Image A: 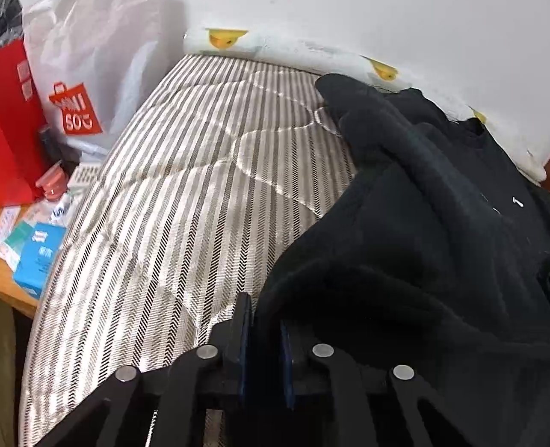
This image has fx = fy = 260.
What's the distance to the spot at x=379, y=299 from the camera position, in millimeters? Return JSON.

{"estimate_mm": 122}

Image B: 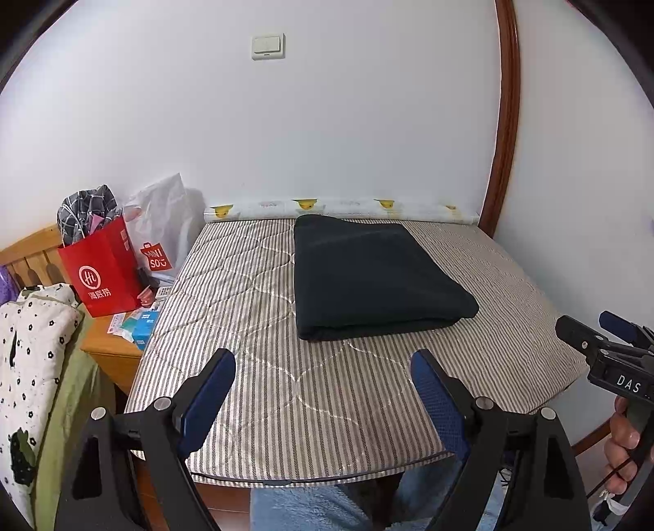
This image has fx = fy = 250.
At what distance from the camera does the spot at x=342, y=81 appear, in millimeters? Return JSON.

{"estimate_mm": 539}

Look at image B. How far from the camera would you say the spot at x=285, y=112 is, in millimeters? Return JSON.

{"estimate_mm": 578}

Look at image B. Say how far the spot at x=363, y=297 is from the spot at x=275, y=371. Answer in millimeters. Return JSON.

{"estimate_mm": 158}

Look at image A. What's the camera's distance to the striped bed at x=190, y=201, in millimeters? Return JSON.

{"estimate_mm": 164}

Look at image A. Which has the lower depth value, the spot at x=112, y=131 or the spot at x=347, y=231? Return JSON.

{"estimate": "spot at x=347, y=231"}

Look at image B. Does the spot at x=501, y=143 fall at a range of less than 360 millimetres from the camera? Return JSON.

{"estimate": false}

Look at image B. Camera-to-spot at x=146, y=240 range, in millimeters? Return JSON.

{"estimate_mm": 572}

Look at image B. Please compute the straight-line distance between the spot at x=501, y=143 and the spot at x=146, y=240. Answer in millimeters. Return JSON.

{"estimate_mm": 1198}

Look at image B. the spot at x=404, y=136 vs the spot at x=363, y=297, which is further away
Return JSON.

{"estimate": "spot at x=404, y=136"}

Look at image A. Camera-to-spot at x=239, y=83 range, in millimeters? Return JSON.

{"estimate_mm": 278}

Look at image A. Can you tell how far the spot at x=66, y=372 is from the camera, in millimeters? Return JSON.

{"estimate_mm": 85}

